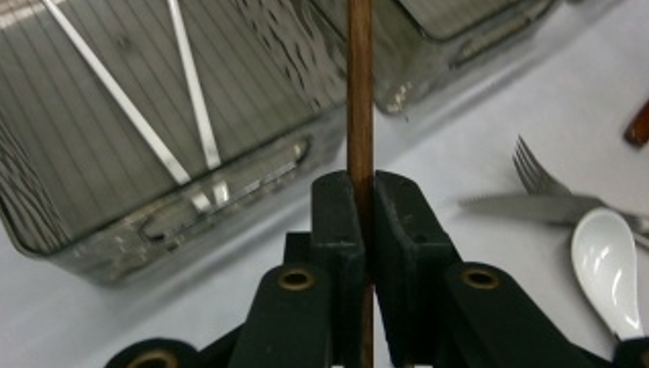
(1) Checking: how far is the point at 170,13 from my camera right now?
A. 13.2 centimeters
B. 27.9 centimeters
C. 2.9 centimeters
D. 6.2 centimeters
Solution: B.
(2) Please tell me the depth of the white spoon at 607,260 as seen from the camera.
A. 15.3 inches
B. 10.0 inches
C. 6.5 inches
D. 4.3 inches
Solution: B.
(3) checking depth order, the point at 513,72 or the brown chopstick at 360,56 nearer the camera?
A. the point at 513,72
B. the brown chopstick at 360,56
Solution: B.
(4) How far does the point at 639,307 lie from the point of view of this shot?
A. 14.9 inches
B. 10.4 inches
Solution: B.
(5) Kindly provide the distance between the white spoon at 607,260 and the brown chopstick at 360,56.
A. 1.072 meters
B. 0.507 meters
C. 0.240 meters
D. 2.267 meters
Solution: C.
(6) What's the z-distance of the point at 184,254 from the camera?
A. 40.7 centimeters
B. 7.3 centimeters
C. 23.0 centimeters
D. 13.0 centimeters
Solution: C.
